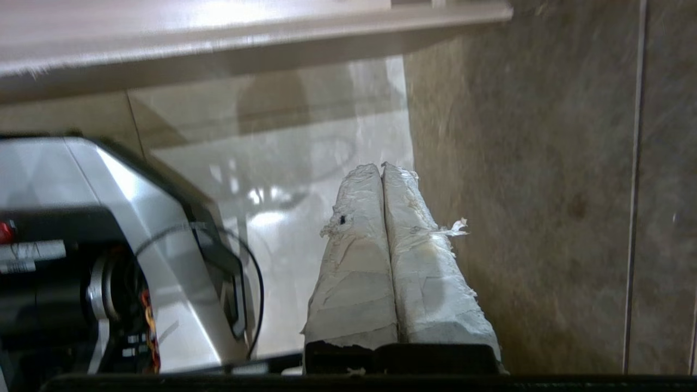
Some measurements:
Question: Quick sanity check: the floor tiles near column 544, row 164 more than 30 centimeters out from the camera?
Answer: Yes

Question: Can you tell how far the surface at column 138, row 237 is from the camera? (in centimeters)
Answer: 49.8 centimeters or so.

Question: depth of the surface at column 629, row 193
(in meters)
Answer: Approximately 0.343 meters.

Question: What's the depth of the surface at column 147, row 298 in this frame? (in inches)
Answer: The depth is 21.0 inches.

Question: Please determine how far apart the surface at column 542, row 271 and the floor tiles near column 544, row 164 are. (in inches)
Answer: Around 6.0 inches, point to point.

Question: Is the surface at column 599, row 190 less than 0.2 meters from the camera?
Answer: No

